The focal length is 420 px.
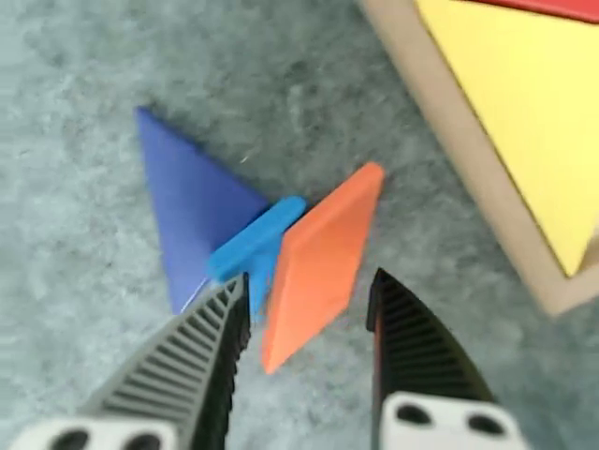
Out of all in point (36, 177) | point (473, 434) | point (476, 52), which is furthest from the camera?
point (36, 177)

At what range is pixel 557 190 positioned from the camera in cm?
12.6

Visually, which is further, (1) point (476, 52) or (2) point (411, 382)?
(1) point (476, 52)

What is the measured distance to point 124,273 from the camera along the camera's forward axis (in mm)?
148

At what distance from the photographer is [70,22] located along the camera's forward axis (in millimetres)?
127

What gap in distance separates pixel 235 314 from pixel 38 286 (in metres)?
0.085

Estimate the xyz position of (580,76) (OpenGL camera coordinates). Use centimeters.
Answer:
(7.8, 4.1, -11.6)

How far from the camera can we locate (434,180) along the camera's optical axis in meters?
0.135

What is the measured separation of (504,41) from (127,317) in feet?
0.485

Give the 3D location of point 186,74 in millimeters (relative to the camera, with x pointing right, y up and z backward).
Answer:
(-34, 46, -130)

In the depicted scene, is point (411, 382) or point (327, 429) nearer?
point (411, 382)

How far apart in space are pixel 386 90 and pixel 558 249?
0.072 metres

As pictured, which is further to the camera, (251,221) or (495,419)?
(251,221)

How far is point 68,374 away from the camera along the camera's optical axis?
159 millimetres

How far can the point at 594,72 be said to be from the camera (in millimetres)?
116

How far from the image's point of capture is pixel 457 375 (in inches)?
3.37

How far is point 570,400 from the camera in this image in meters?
0.156

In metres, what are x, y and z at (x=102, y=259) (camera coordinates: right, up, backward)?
(-0.067, -0.012, -0.147)

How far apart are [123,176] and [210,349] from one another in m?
0.073

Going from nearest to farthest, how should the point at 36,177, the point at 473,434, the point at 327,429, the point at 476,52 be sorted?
the point at 473,434
the point at 476,52
the point at 36,177
the point at 327,429

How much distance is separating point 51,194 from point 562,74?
16.0cm

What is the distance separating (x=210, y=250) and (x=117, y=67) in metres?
0.063

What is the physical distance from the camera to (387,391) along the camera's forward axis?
8.3 centimetres
